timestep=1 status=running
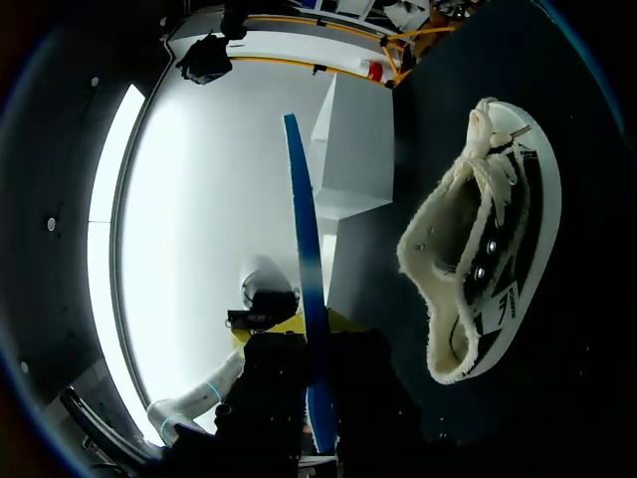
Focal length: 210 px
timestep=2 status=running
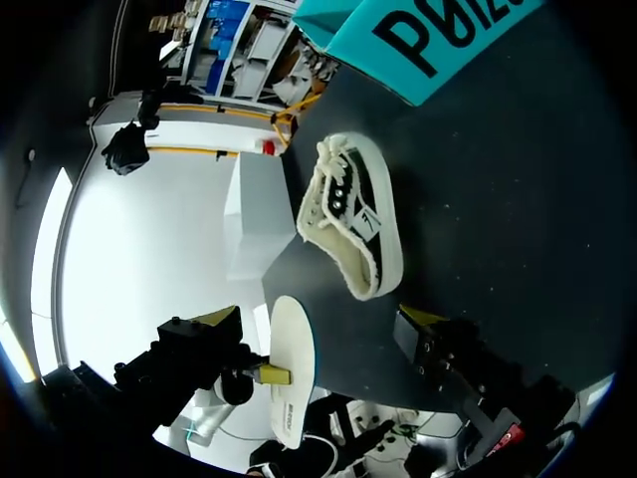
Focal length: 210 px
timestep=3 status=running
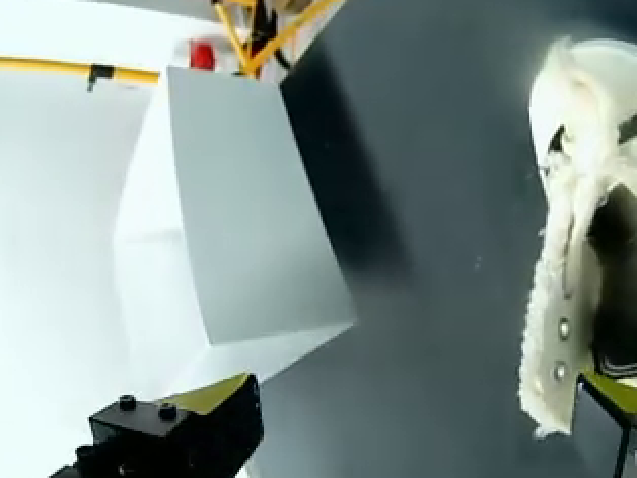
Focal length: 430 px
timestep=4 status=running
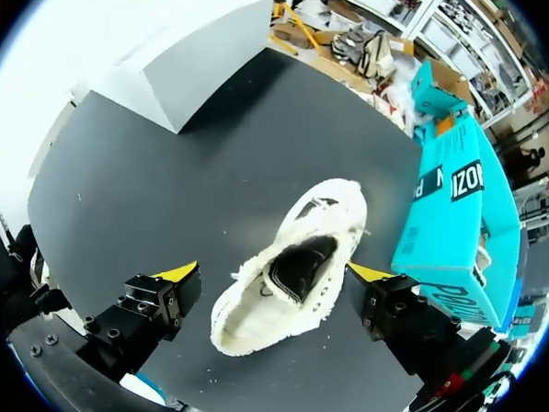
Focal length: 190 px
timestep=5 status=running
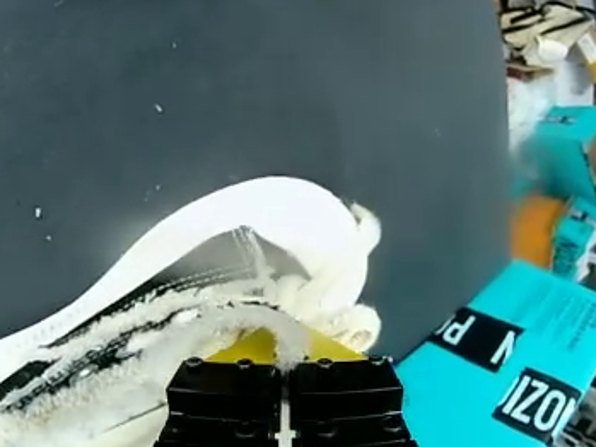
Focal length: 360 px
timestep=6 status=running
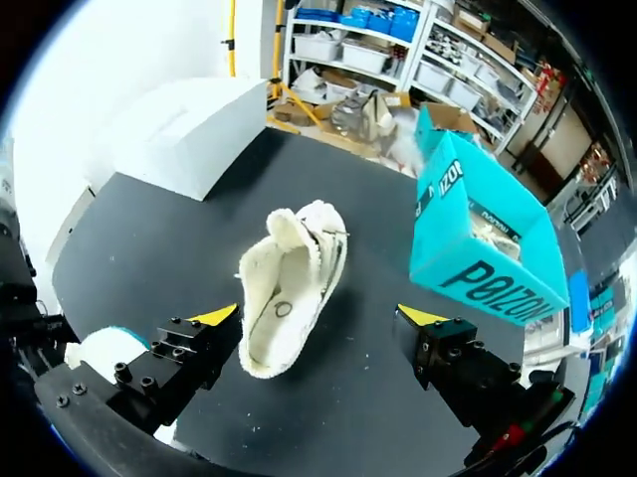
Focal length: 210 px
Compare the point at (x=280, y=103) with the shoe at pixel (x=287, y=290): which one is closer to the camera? the shoe at pixel (x=287, y=290)
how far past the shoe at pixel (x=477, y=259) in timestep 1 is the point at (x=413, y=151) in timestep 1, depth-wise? ~22.2 cm
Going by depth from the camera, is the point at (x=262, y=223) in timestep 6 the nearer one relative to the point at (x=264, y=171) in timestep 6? yes
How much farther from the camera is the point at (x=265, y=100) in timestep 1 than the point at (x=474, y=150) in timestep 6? 116.1 cm
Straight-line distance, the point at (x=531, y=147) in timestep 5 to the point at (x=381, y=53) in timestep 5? ~146.6 cm
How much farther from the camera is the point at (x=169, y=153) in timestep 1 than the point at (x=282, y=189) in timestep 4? 111.1 cm
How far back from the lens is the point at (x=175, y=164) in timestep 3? ~35.5 cm
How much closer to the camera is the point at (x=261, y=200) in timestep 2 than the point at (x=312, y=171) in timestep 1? 17.4 cm
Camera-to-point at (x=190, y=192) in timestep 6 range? ~33.9 cm
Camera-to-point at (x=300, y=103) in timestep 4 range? ~30.5 cm
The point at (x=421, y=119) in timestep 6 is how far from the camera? ~134.4 cm
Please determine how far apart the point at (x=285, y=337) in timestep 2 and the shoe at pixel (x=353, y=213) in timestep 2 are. ~17.6 cm
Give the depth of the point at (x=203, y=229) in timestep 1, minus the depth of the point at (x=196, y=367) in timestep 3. 114.0 cm
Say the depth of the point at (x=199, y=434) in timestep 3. ~8.1 cm
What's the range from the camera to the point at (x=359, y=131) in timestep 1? ~37.4 cm
